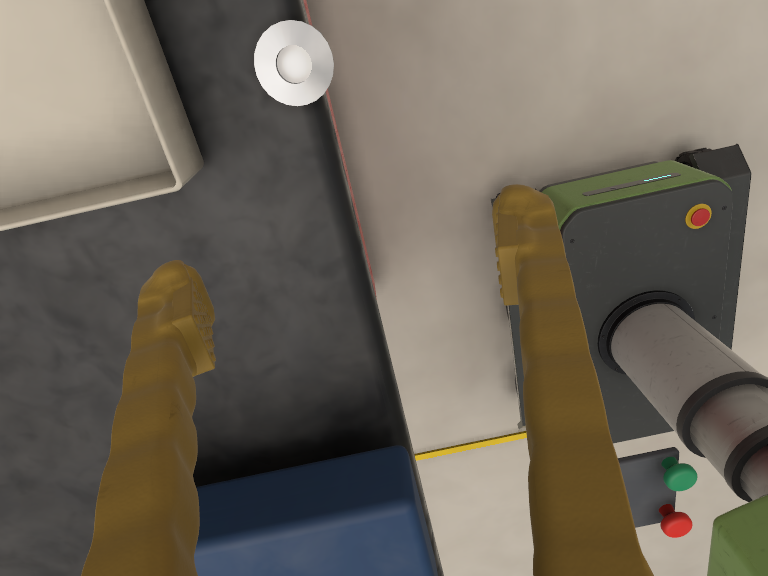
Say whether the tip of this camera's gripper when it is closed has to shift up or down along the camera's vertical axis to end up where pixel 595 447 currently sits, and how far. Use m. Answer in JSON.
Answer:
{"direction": "down", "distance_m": 0.033}

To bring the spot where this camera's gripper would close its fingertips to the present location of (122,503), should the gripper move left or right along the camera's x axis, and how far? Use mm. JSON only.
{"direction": "left", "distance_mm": 30}

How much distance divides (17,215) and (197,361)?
0.22 m

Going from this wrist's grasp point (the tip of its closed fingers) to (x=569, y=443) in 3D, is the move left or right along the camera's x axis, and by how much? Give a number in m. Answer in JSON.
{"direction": "right", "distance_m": 0.039}

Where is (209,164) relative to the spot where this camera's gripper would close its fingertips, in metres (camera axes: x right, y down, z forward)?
(-0.096, -0.065, 0.141)

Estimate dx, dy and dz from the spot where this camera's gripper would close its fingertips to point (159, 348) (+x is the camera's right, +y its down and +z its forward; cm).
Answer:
(-4.3, 2.6, -4.8)

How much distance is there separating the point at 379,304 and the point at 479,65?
570 millimetres

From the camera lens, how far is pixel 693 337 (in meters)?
0.88

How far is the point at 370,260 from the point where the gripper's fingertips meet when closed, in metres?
1.02

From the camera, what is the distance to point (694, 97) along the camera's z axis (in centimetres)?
107.4

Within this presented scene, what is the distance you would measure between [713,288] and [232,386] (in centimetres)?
98.7

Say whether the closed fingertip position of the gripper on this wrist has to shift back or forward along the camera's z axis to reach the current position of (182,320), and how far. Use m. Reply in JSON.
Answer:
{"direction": "back", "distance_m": 0.038}

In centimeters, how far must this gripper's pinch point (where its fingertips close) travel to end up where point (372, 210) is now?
97.6

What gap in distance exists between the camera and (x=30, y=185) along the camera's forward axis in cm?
31.0

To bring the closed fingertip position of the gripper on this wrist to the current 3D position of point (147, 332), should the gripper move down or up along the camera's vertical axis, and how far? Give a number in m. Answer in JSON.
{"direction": "down", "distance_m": 0.023}

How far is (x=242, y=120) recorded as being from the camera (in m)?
0.30

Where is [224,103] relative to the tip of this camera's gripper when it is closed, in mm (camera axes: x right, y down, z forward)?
(-82, -97, 126)

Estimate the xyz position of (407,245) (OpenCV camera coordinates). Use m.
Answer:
(0.054, -0.098, 1.179)

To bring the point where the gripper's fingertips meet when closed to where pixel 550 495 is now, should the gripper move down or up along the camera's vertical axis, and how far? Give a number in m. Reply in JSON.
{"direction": "down", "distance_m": 0.038}

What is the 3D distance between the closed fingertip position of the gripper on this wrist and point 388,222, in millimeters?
988
